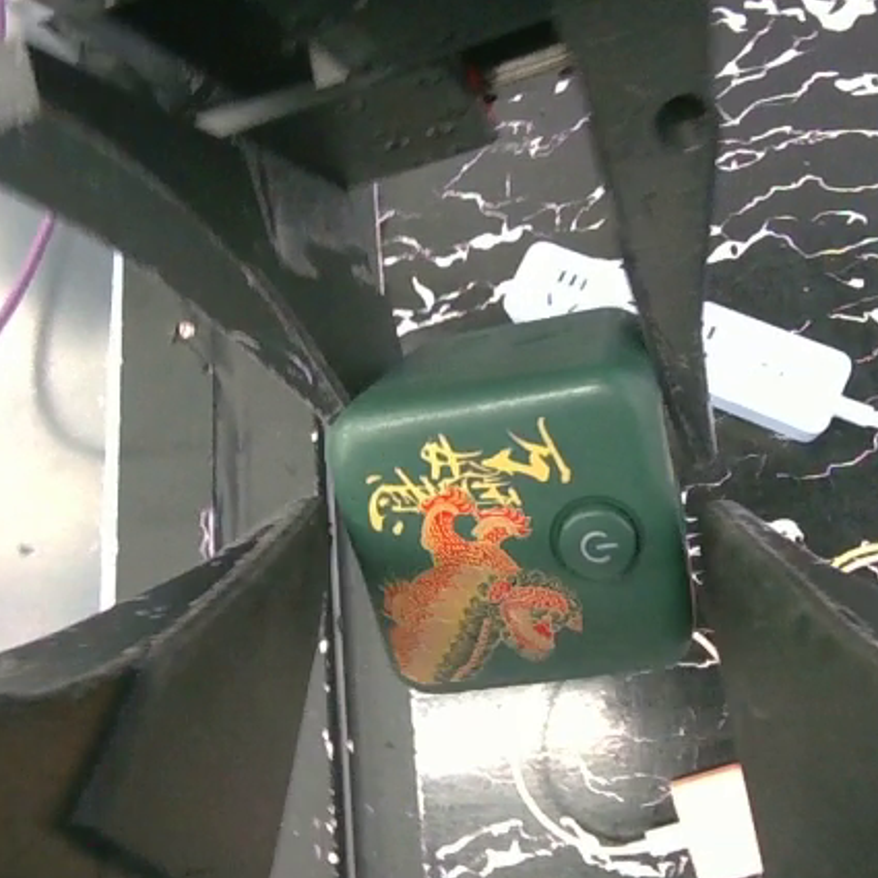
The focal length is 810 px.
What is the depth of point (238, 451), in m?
0.453
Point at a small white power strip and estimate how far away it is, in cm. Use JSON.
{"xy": [775, 379], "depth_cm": 38.9}
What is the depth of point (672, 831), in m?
0.356
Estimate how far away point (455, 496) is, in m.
0.136
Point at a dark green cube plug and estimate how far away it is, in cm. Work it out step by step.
Pixel: (505, 488)
Edge pixels: (350, 537), (674, 479)
Apparent size = sqrt((674 - 350)^2 + (537 - 479)^2) = 329 px
Real size: about 5.6 cm
Distance from the camera = focal length * real size / apparent size = 810 * 5.6 / 329 = 13.8 cm
